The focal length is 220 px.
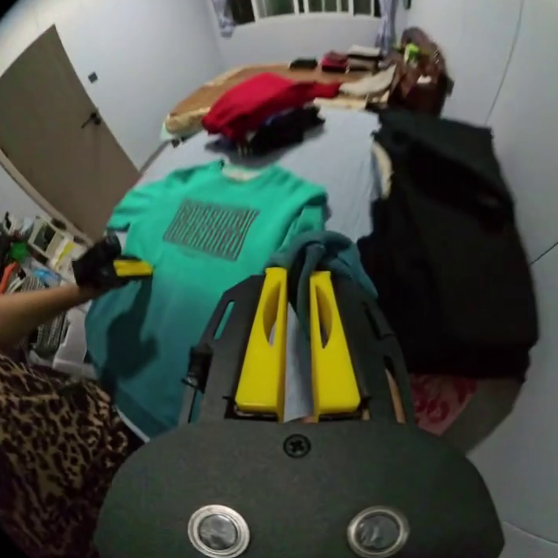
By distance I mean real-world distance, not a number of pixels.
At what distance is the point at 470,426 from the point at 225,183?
3.112ft

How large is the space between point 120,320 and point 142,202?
416 mm

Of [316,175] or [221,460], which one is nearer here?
[221,460]

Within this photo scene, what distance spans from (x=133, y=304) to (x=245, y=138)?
597mm

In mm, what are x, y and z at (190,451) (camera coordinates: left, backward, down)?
(24, -44, 44)

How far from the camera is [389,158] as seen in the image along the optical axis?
408 millimetres

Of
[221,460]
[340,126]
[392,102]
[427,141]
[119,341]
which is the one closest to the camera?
[221,460]

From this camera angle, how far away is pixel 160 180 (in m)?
0.72

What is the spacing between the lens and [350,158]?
0.60 metres

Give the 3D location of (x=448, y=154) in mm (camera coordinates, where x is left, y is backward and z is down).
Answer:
(-316, -294, -241)

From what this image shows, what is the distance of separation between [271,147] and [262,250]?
41.1cm

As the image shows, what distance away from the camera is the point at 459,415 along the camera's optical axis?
34.2 cm

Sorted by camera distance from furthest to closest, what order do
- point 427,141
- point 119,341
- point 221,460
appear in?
point 119,341 → point 427,141 → point 221,460

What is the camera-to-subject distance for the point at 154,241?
0.58 metres

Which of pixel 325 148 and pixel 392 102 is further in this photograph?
pixel 392 102

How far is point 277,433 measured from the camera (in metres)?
0.05

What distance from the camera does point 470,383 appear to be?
1.185 ft

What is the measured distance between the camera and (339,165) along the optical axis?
1.935ft

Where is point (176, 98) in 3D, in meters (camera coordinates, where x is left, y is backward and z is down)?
(1.312, -1.993, -2.181)

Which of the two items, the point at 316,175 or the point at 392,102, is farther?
the point at 392,102

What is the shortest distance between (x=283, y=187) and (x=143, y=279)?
450 millimetres

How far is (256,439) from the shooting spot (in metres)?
0.05

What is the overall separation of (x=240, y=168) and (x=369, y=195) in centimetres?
40.8
